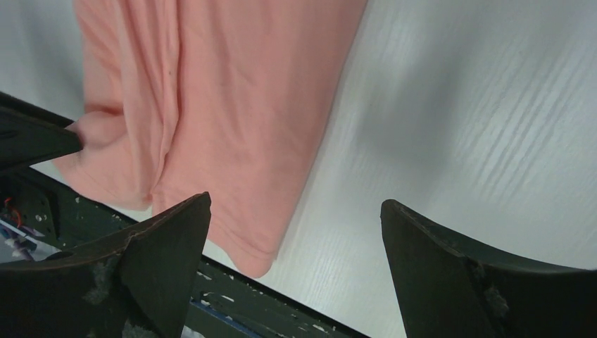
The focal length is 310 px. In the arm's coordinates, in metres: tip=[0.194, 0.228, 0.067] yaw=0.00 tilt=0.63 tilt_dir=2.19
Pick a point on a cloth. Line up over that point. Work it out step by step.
Cloth: at (212, 73)
Spot straight below the gripper: (329, 166)
Offset right in the picture ≈ -0.081 m
Offset up in the picture ≈ 0.055 m
Picture right, in the arm's axes = (cos(yaw), sin(yaw)) = (cos(0.00), sin(0.00)) = (1.000, 0.000)
Picture up, in the arm's axes = (-sin(yaw), cos(yaw)) = (0.000, 1.000)
Move = offset right × picture right + offset up × picture up = -0.081 × (1.000, 0.000) + 0.055 × (0.000, 1.000) = (-0.081, 0.055) m
New position = tip + move = (0.194, 0.228) + (-0.081, 0.055) = (0.113, 0.283) m
Length of the move = √((-0.081)² + 0.055²) = 0.098 m
Already lined up (within 0.02 m)? 0.098 ≥ 0.02, so no
